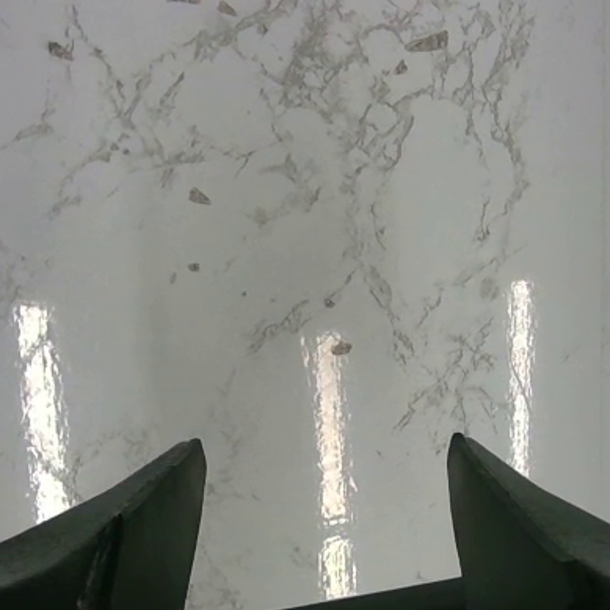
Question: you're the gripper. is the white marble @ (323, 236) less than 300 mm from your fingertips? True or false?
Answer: true

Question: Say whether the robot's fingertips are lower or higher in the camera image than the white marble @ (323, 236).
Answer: lower

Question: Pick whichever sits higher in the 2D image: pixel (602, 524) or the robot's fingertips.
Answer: the robot's fingertips

